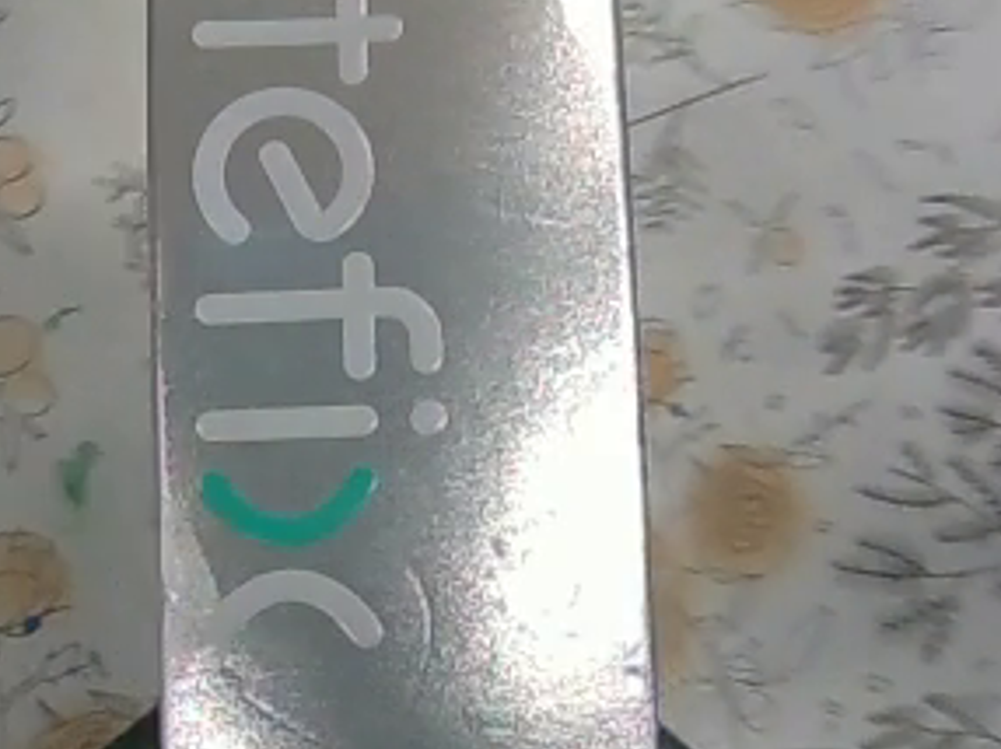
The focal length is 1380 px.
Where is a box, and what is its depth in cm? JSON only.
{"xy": [411, 698], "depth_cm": 11.8}
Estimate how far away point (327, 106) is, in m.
0.125
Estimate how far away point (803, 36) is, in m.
0.323
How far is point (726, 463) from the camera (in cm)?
30.0
